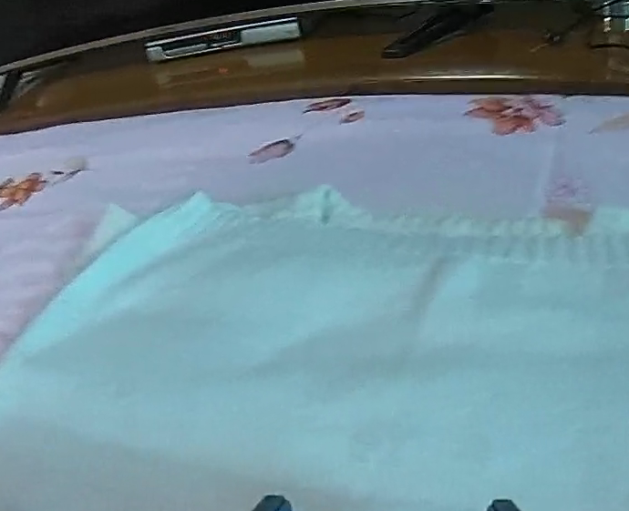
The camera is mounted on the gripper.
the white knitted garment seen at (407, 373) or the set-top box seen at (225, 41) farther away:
the set-top box
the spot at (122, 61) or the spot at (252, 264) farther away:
the spot at (122, 61)
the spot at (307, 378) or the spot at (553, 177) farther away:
the spot at (553, 177)
